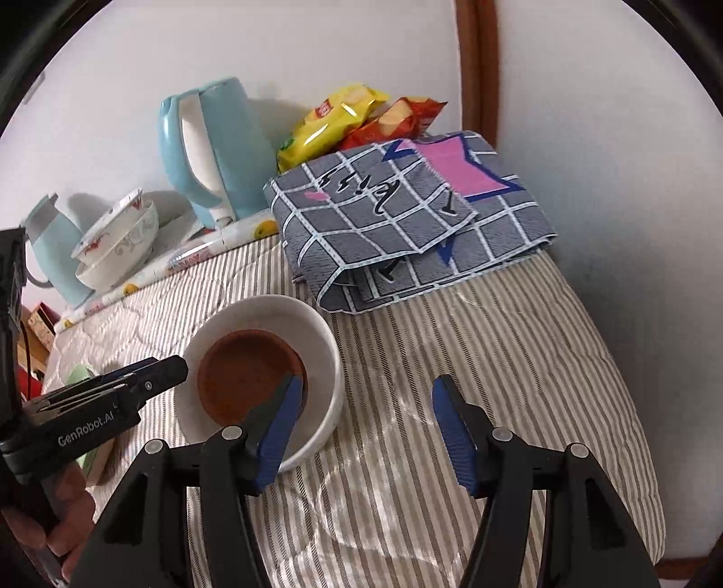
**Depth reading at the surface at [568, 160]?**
26.9 cm

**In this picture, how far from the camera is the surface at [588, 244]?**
29.1 cm

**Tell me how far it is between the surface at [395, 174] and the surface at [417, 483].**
27.6 cm

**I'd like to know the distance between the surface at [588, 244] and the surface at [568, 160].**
12.2 cm

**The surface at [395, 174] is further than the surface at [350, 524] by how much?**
11.9 cm

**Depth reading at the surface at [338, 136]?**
32.1 cm

